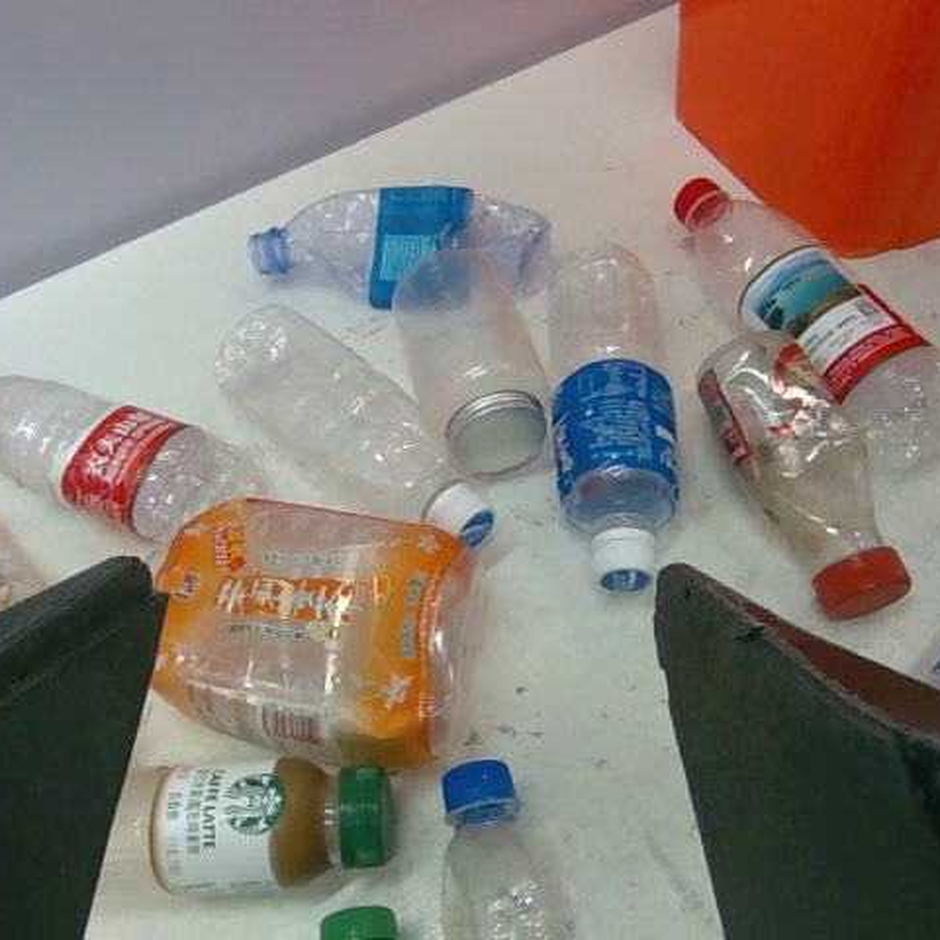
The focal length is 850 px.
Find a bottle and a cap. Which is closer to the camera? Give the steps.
Bottle: at (322, 400), depth ≈ 46.9 cm
Cap: at (864, 582), depth ≈ 38.0 cm
Depths: 38.0 < 46.9
Answer: cap
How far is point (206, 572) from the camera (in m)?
0.40
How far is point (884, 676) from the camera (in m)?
0.09
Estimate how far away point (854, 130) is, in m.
0.49
